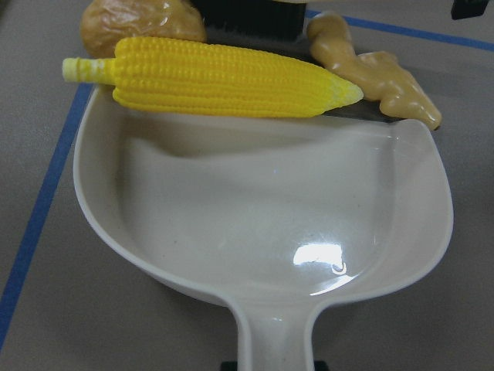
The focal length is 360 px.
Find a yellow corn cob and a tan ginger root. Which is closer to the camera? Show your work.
Yellow corn cob: at (158, 73), depth ≈ 21.3 cm
Tan ginger root: at (383, 81), depth ≈ 27.6 cm
Compare the depths: 21.3 < 27.6
Answer: yellow corn cob
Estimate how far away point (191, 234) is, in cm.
23.6
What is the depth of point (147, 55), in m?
0.21
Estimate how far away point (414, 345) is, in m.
0.23
